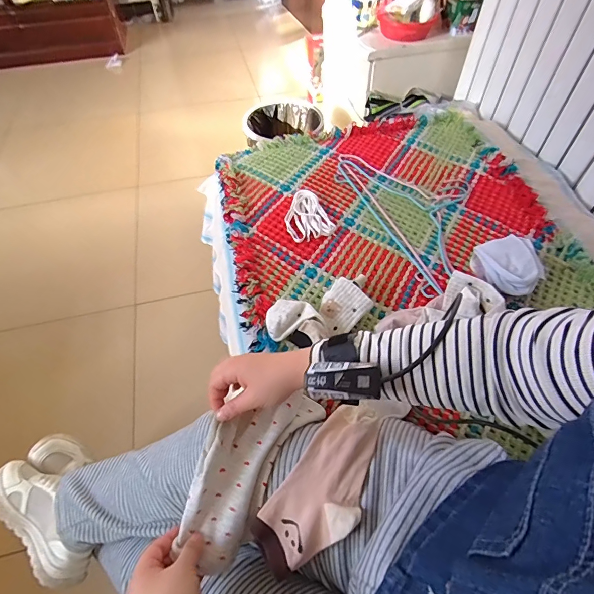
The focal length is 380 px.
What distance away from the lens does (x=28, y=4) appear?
1.885 meters

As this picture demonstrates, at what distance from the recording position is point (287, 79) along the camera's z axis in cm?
202.8

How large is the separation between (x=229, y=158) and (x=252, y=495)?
28.38 inches

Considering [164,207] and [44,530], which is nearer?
[44,530]

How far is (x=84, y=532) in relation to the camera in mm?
604

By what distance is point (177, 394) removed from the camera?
39.20 inches

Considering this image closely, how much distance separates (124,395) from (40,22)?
213.3 cm

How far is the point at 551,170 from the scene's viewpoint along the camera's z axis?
2.903 feet

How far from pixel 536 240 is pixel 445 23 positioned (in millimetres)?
788

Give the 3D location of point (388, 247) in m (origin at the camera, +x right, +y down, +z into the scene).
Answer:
(0.175, -0.094, 0.731)

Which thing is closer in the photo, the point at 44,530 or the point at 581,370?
the point at 581,370

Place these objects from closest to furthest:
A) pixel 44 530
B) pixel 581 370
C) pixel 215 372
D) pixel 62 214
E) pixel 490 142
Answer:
pixel 581 370 < pixel 215 372 < pixel 44 530 < pixel 490 142 < pixel 62 214

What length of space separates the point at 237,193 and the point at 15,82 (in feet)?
6.973

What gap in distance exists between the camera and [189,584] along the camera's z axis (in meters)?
0.354

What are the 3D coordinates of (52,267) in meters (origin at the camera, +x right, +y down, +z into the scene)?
(-0.873, -0.107, 1.368)

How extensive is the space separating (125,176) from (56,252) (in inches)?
15.66

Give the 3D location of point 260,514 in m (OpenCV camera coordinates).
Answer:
(-0.040, 0.242, 0.425)

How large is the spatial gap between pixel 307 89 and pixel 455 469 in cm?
184.8

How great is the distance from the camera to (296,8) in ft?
7.365

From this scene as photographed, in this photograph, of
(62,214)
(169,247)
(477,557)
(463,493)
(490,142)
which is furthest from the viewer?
(62,214)

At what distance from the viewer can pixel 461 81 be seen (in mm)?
1114

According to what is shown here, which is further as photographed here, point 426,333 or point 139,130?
point 139,130

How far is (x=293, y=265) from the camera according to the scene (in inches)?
28.06
